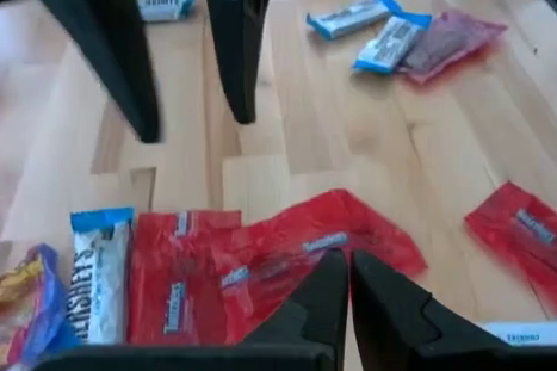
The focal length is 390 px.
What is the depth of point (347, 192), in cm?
24.3
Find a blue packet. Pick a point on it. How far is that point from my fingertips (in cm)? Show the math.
Where the fingertips would meet: pixel (349, 264), depth ≈ 11.0 cm
Blue packet: pixel (101, 227), depth ≈ 21.8 cm
Ahead = object depth - fingertip depth = 21.8 - 11.0 = 10.8 cm
Right of the fingertips ≈ -13.0 cm
Down from the fingertips ≈ -0.2 cm
Straight-line distance = sqrt(ahead^2 + right^2 + down^2) = sqrt(10.8^2 + (-13.0)^2 + (-0.2)^2) = 16.9 cm
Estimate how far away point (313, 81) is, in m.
0.308
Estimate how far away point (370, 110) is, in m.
0.289
